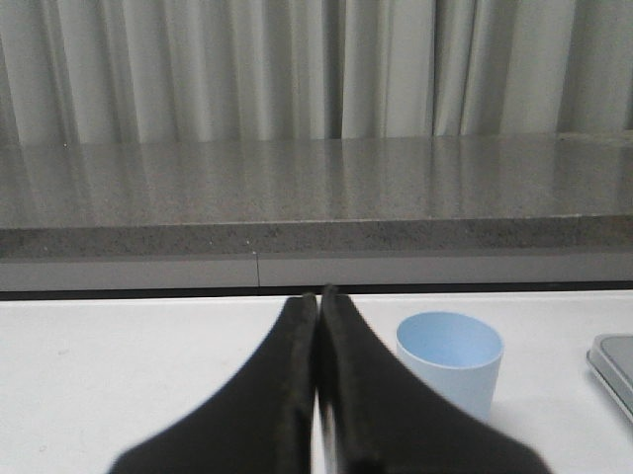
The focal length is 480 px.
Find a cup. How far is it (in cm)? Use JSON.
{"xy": [451, 350], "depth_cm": 39.5}
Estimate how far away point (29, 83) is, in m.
1.138
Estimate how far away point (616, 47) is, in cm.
111.4
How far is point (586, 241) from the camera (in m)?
0.567
